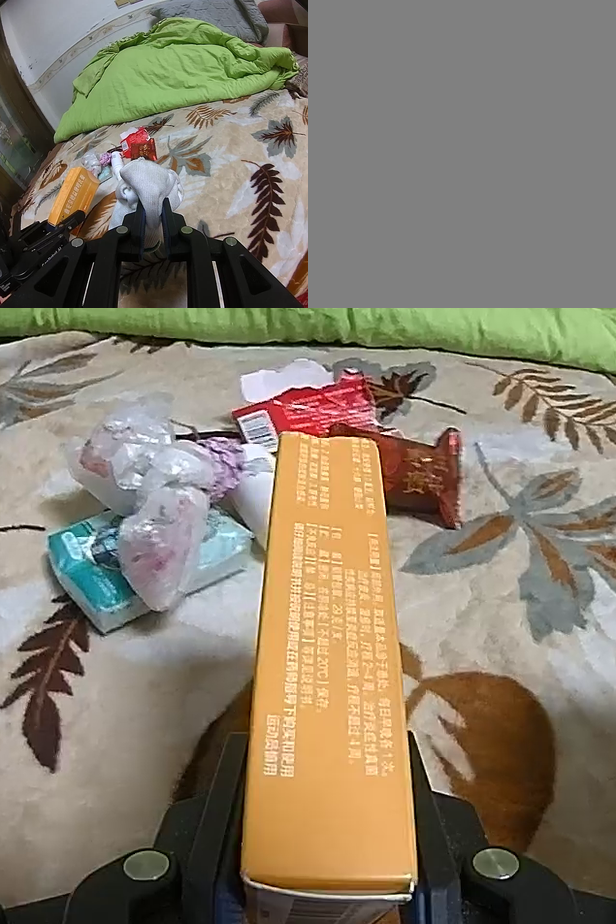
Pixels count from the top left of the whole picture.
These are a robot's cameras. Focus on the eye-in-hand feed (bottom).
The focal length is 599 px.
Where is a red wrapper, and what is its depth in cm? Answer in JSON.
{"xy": [316, 407], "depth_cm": 34.7}
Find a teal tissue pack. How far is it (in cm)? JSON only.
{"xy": [94, 562], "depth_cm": 23.0}
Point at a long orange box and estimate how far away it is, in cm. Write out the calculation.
Location: (326, 650)
Edge pixels: (257, 662), (402, 670)
Span in the image = sqrt((402 - 257)^2 + (670 - 662)^2) = 145 px
Actual span: about 2.4 cm
Distance from the camera = focal length * actual span / span in the image = 599 * 2.4 / 145 = 9.9 cm
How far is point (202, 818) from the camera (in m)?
0.088
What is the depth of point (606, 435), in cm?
38.3
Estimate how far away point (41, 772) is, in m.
0.172
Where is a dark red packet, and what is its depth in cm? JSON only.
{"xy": [423, 475], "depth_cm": 28.4}
